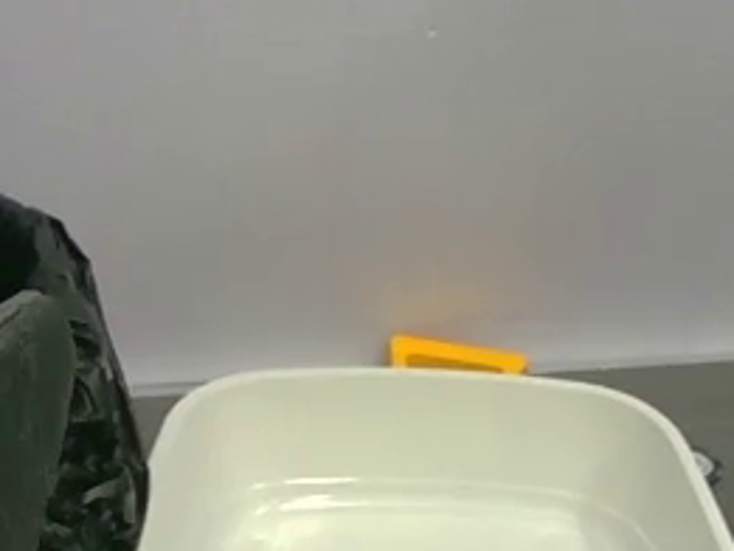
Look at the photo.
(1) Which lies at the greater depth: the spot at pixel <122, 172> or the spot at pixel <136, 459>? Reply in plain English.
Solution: The spot at pixel <122, 172> is the farther one.
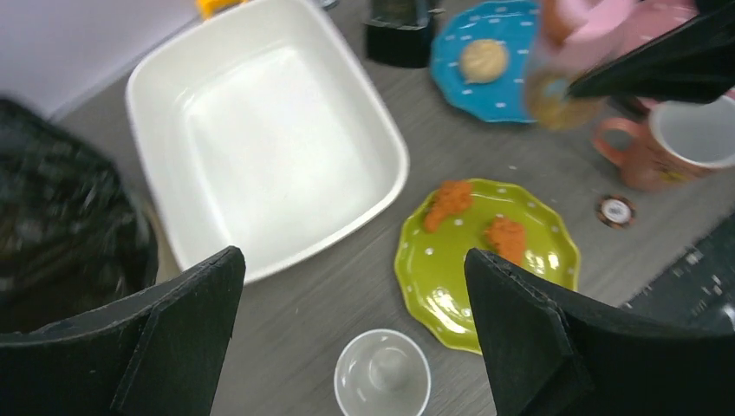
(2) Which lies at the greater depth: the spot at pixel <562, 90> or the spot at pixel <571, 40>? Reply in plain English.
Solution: The spot at pixel <562, 90> is the farther one.
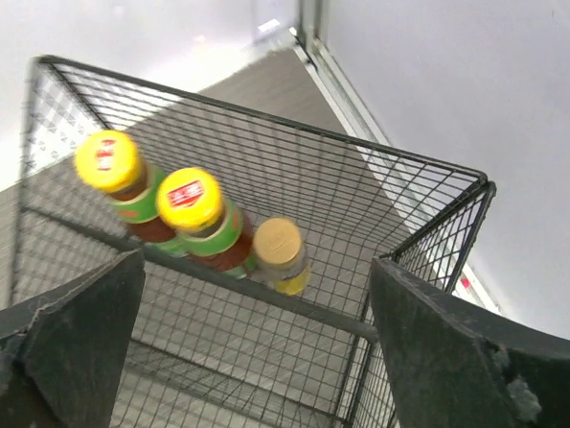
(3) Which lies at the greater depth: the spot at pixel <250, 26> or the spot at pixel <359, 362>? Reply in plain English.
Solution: The spot at pixel <250, 26> is the farther one.
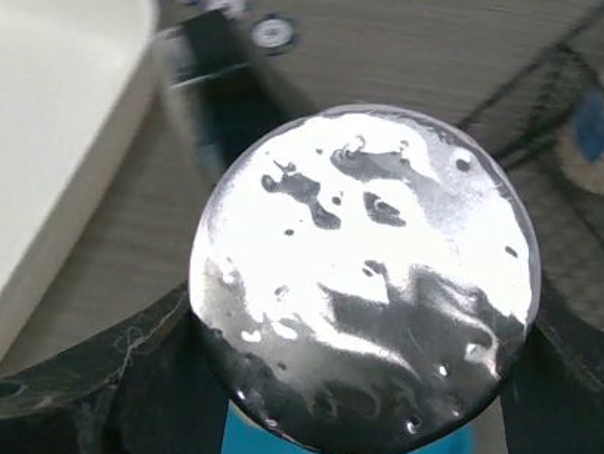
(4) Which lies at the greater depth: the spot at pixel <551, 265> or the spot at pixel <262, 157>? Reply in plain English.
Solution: The spot at pixel <551, 265> is the farther one.
